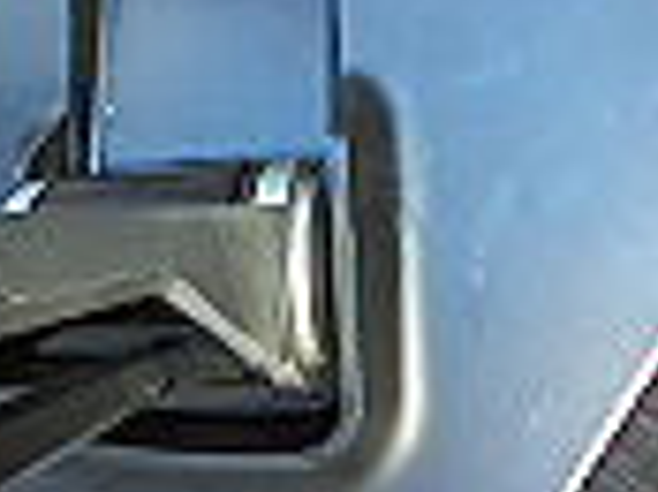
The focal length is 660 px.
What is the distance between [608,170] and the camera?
358 millimetres

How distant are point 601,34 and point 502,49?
0.048 metres

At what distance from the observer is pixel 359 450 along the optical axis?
378 mm

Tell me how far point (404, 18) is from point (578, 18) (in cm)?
9.0

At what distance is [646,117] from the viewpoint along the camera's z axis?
13.97 inches

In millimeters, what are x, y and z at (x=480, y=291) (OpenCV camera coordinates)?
(80, 25, 368)

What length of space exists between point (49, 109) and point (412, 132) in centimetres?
25.1

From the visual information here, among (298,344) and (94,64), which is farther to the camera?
(94,64)

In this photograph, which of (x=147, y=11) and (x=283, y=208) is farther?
(x=147, y=11)

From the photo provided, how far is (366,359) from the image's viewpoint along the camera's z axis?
0.374 m

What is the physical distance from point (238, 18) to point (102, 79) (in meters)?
0.105

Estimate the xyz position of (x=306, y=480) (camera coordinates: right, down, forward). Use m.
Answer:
(-0.014, 0.139, 0.389)

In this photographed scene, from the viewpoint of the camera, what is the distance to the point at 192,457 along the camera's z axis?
41.4cm

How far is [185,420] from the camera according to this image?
1.377ft

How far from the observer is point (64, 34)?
0.436 meters

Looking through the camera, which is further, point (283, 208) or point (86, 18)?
point (86, 18)

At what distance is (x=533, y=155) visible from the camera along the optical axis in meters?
0.365

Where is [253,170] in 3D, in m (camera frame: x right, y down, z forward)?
(-0.039, -0.039, 0.337)

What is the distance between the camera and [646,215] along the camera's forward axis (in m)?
0.353

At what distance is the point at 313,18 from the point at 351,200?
0.373 ft

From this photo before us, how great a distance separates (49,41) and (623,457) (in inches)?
22.86
